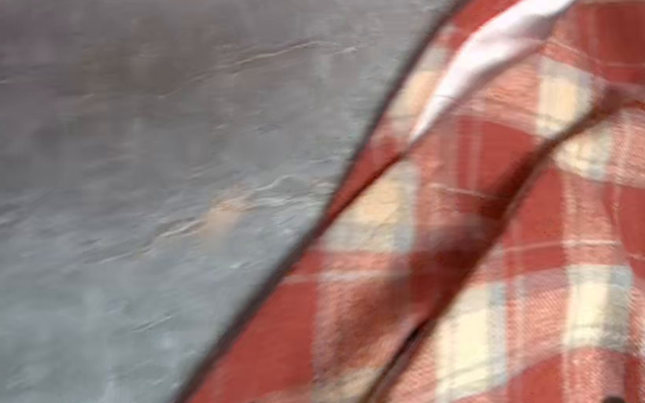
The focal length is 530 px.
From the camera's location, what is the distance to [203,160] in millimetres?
232

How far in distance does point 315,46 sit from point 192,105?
0.063 meters

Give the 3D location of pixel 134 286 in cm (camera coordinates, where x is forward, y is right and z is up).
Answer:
(21.9, -6.6, -2.7)

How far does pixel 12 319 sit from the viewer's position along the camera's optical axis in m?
0.205

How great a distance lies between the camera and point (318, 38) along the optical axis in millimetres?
256

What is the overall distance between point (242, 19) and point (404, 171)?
10.0 cm

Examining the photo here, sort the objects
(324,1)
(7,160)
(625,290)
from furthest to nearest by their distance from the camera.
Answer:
(625,290), (324,1), (7,160)

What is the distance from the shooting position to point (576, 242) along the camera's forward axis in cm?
27.4

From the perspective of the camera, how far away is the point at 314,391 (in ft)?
0.757

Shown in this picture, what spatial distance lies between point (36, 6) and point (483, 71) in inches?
8.21

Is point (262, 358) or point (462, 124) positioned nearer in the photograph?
point (262, 358)

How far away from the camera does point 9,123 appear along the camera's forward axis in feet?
0.684

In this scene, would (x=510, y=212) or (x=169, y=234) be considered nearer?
(x=169, y=234)

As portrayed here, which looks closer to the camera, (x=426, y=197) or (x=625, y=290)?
(x=426, y=197)

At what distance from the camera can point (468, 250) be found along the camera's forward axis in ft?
0.873

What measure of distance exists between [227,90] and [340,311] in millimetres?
101

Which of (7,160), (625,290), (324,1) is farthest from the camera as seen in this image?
(625,290)

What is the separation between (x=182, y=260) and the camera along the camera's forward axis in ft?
0.741

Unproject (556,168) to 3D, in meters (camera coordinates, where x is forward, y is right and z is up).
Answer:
(0.277, 0.130, 0.017)

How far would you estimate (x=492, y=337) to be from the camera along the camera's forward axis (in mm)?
244

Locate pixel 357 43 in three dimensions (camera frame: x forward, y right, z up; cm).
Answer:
(26.4, 1.9, 7.5)

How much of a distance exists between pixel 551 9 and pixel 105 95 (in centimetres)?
25.1

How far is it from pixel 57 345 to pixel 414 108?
173mm
